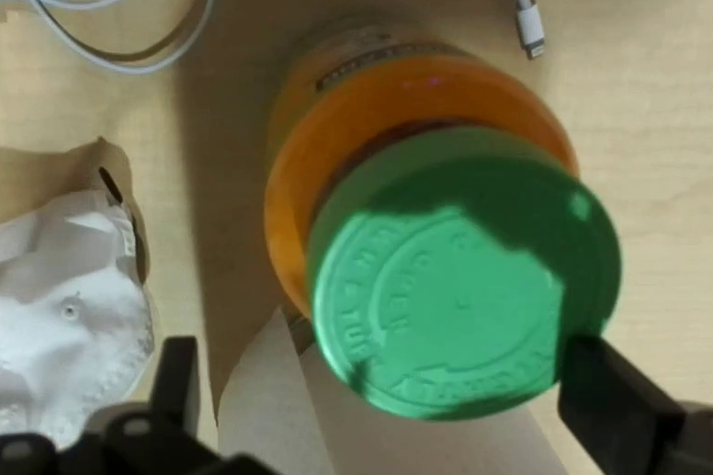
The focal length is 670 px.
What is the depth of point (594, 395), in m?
0.145
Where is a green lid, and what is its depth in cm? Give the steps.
Pixel: (463, 256)
Edge pixels: (350, 385), (558, 163)
Size in pixels = √((558 − 350)² + (385 − 163)²) = 304 px
Physical size ≈ 6.7 cm
Depth = focal length × physical size ÷ size in pixels = 670 × 6.7 ÷ 304 = 14.8 cm
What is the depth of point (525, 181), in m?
0.142
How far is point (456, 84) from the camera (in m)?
0.179
